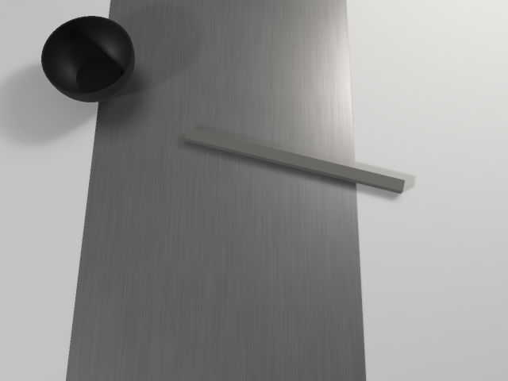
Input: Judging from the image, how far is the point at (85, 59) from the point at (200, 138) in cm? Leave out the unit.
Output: 17.6
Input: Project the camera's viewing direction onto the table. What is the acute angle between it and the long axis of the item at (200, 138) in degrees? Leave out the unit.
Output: 78
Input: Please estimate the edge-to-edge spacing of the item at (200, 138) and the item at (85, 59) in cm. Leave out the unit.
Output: 8.4
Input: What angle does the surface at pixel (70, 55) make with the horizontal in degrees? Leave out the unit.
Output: 53
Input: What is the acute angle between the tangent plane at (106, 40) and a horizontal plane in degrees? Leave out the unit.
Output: 58
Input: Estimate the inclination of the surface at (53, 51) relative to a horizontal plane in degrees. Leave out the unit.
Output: 78
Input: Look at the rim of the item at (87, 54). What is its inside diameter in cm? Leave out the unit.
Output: 9.7
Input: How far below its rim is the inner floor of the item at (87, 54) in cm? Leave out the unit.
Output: 4.7
